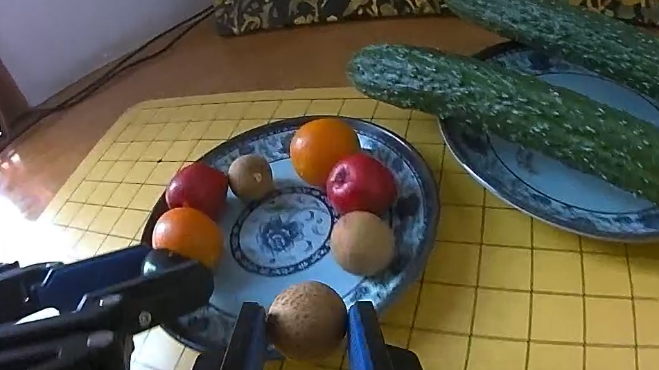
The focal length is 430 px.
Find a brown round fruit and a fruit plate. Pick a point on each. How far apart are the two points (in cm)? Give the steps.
Brown round fruit: at (306, 322), depth: about 11.8 cm
Fruit plate: at (275, 247), depth: about 20.3 cm
Offset across the image: about 2.0 cm
Depth offset = 20.3 - 11.8 = 8.5 cm
Total distance = sqrt(offset across the image^2 + depth offset^2) = sqrt(2.0^2 + 8.5^2) = 8.7 cm
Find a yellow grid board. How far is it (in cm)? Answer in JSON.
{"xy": [653, 344], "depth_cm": 12.2}
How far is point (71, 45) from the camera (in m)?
0.466
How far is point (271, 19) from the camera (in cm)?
40.3
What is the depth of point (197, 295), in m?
0.156
